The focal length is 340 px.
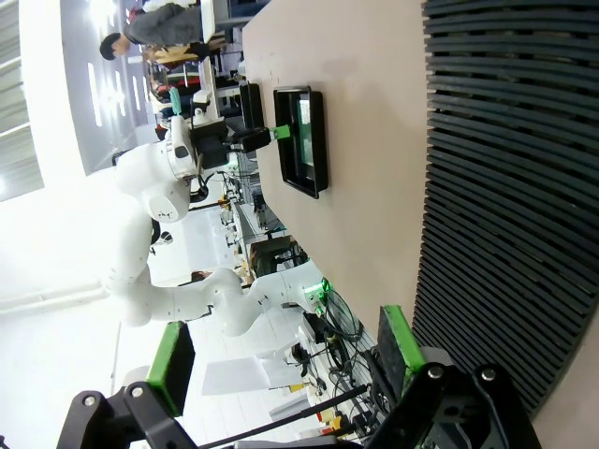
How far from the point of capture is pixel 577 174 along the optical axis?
0.150 meters

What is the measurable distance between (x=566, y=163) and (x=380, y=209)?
0.282m

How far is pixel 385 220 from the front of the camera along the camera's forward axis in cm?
42.4

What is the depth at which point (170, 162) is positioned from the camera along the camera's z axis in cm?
57.2

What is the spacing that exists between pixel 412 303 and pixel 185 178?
46.5 centimetres

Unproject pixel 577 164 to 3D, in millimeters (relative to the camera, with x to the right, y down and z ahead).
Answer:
(158, -39, 144)

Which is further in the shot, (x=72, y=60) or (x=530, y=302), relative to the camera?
(x=72, y=60)

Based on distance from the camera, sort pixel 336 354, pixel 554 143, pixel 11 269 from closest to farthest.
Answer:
pixel 554 143 → pixel 336 354 → pixel 11 269

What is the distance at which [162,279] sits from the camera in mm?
2918

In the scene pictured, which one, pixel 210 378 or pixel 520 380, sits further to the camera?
pixel 210 378

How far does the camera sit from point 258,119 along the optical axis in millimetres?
922

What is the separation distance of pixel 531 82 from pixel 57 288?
520.4cm

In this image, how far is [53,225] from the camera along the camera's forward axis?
3.576 m

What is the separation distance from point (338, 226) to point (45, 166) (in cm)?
428.0

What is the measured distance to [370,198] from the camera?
0.450 meters

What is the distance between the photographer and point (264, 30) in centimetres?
71.4

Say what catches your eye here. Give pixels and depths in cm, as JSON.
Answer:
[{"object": "long black ribbed slotted rack", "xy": [510, 187], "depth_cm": 20.2}]

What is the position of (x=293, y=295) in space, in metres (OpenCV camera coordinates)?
(-0.025, 0.209, 1.120)
